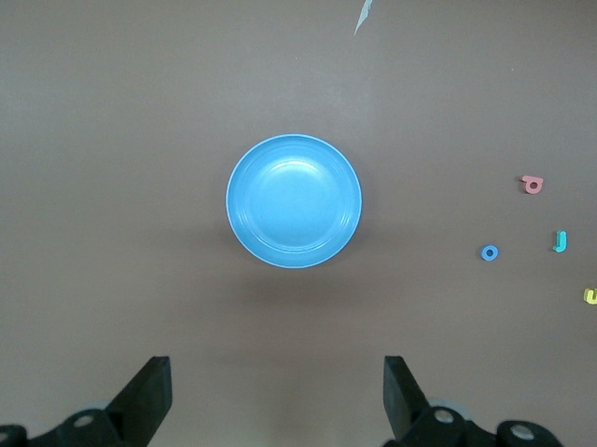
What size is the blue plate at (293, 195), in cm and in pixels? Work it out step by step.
Real size ≈ 19.7 cm
Edge pixels: (227, 201), (361, 201)
Size in pixels = 361 - 227 = 134 px
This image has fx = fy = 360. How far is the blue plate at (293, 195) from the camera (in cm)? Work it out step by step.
Distance = focal length * real size / size in pixels = 360 * 19.7 / 134 = 52.9 cm
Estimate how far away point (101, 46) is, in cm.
51.3
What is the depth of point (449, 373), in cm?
60.3
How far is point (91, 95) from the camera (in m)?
0.525
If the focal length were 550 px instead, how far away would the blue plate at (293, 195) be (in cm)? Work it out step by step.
Distance = focal length * real size / size in pixels = 550 * 19.7 / 134 = 80.9 cm
